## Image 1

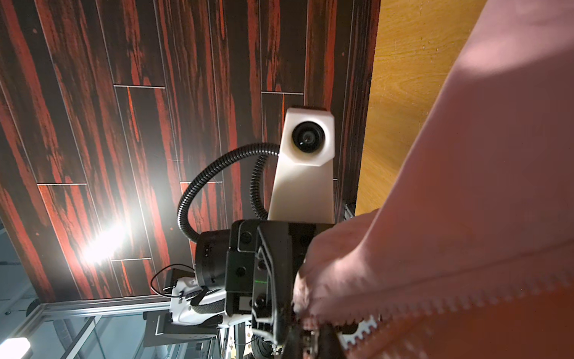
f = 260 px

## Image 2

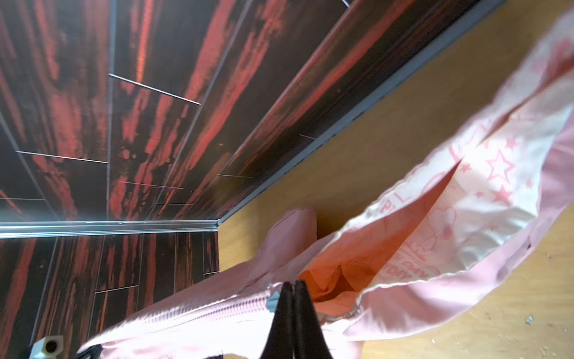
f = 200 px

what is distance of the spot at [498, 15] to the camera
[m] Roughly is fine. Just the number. 0.26
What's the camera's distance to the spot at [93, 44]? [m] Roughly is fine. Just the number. 0.23
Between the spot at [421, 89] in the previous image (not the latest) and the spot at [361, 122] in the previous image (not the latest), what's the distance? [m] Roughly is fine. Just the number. 0.31
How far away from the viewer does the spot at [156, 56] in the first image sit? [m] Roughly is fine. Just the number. 0.63
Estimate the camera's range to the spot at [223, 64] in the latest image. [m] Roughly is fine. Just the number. 0.28
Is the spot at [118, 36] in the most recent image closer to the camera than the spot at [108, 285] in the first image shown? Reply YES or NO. YES.
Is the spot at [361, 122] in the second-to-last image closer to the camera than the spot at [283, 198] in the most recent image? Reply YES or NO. NO.
